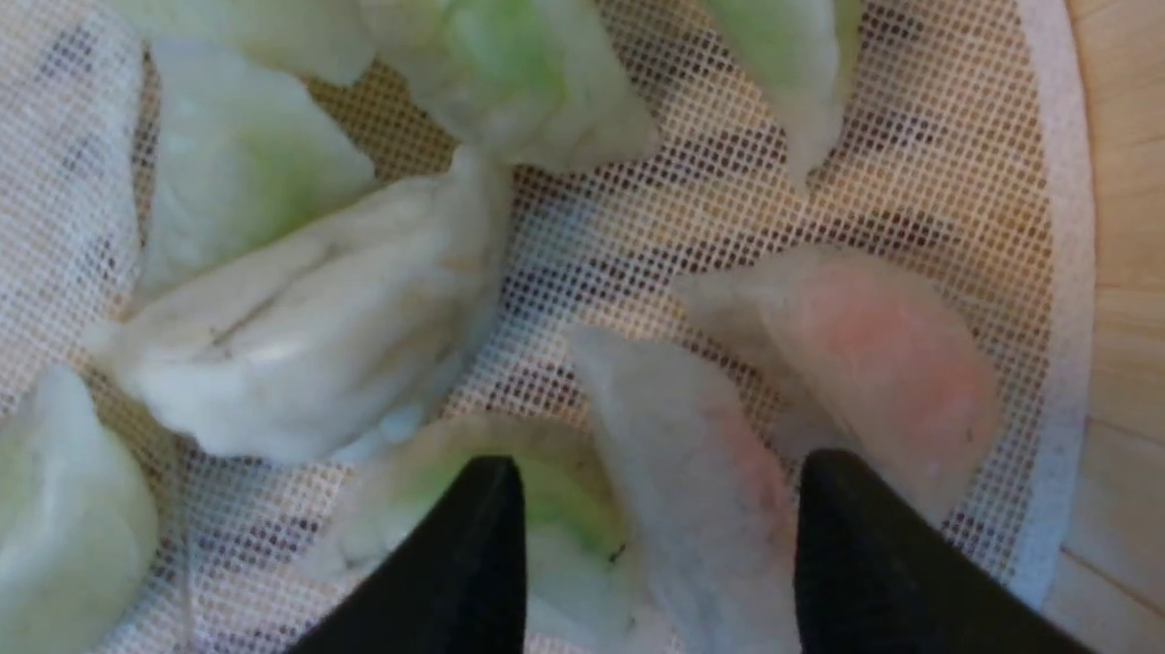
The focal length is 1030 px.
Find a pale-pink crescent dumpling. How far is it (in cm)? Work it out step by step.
Location: (708, 484)
Endpoints: (625, 513), (777, 458)
Size in the image = sqrt((777 - 625)^2 + (513 - 458)^2) = 162 px
True size ≈ 2.0 cm
Depth = focal length * true size / size in the image = 1030 * 2.0 / 162 = 12.7 cm
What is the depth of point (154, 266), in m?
0.128
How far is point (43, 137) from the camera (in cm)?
13.8
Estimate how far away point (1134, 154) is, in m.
0.133
